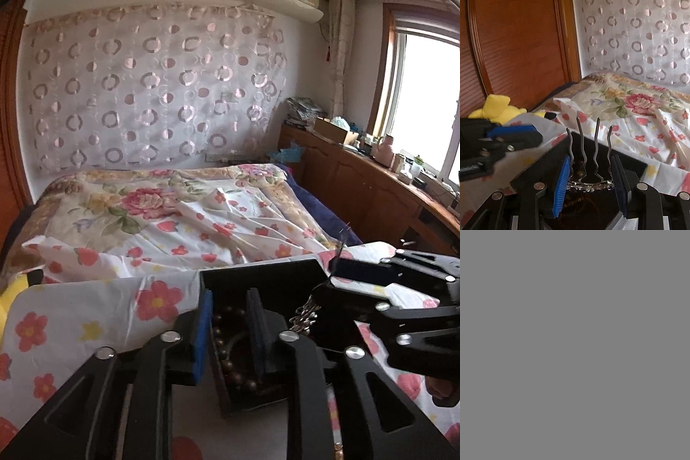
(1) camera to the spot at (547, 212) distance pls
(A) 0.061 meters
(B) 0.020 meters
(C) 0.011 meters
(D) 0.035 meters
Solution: (A) 0.061 meters
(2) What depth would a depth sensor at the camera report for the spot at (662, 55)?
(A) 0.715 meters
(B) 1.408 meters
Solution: (B) 1.408 meters
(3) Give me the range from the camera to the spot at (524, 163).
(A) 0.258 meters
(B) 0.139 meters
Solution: (A) 0.258 meters
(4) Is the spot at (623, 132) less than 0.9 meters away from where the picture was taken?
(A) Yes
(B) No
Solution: (A) Yes
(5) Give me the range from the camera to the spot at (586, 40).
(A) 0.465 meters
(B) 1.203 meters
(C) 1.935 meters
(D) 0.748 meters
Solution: (C) 1.935 meters
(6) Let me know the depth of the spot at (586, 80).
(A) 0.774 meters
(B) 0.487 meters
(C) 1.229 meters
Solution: (C) 1.229 meters
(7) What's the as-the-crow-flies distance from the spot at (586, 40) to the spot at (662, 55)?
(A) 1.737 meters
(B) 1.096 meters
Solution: (B) 1.096 meters
